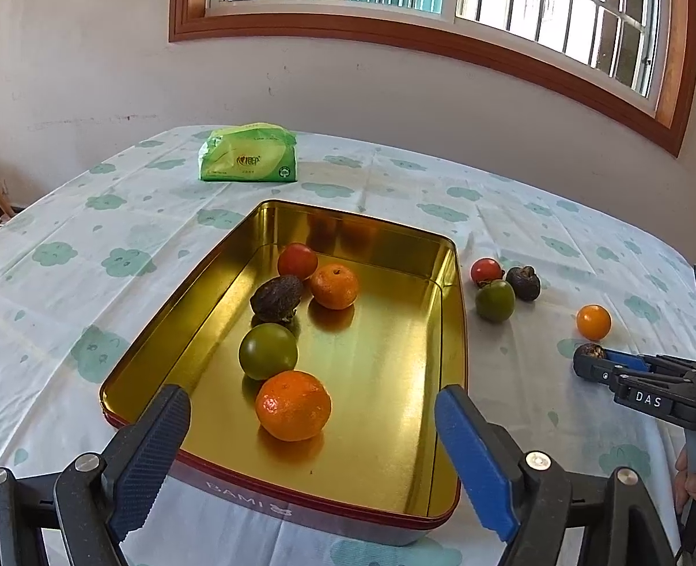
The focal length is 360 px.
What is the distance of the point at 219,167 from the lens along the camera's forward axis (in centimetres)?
43.7

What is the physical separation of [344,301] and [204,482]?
166 millimetres

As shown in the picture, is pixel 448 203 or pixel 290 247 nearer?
pixel 290 247

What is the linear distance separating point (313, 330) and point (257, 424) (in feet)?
0.285

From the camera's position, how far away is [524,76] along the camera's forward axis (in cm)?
69.4

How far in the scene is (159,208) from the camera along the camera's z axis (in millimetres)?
375

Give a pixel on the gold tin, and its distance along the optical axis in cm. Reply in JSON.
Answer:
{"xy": [373, 489], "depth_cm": 16.9}

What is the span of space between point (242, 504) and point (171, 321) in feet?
0.380

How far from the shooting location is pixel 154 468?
0.071 metres

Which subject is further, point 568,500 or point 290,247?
point 290,247

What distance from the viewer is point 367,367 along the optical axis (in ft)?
0.785

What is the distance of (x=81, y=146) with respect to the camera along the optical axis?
998 millimetres

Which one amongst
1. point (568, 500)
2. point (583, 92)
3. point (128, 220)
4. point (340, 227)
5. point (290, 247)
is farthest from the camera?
point (583, 92)

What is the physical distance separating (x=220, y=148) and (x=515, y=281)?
392 millimetres

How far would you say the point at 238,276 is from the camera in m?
0.293

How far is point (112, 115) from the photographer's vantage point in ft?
3.013

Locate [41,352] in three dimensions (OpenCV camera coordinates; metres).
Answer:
(-0.229, 0.052, 0.189)

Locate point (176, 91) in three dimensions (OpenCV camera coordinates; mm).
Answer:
(-497, -581, 860)
